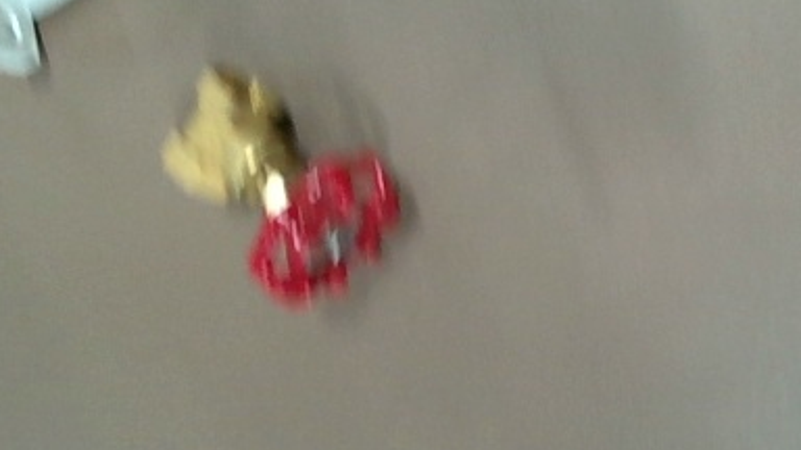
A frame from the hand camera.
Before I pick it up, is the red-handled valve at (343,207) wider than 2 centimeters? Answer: Yes
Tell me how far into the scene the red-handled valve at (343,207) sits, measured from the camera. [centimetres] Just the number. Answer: 22.9
